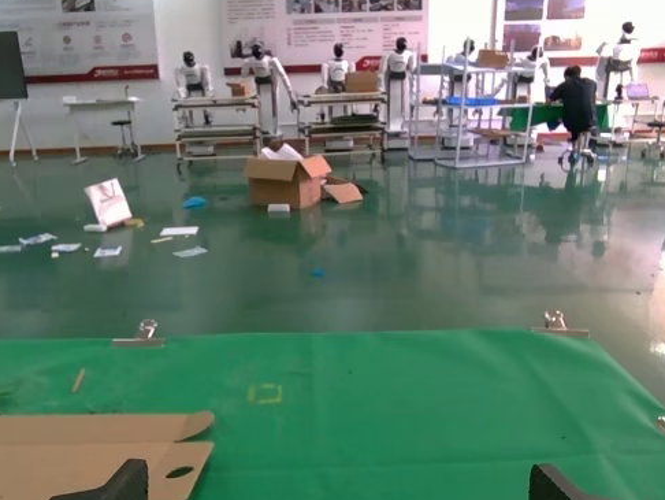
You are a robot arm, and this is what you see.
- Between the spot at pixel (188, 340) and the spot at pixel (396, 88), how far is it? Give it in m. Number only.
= 6.63
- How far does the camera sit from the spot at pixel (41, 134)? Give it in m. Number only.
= 6.74
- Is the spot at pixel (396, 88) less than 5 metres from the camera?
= no
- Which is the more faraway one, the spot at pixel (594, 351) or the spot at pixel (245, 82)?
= spot at pixel (245, 82)
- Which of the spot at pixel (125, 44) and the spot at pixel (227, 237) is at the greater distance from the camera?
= spot at pixel (125, 44)
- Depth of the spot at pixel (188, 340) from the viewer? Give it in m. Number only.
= 0.76
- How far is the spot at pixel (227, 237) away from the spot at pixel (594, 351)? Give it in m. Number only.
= 3.52
